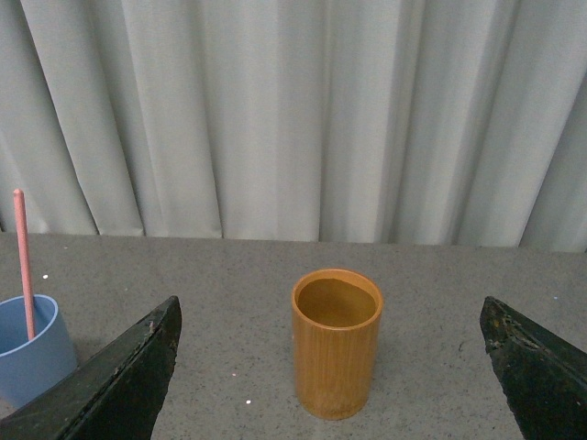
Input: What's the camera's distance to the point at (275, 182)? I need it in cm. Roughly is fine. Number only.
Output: 59
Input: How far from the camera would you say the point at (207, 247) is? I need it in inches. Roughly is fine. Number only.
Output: 25
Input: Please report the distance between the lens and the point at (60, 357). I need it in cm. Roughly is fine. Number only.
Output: 36
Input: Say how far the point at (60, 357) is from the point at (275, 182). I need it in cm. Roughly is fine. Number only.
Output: 37
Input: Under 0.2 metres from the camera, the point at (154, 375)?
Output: Yes.
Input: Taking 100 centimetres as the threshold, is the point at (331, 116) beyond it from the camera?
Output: No.
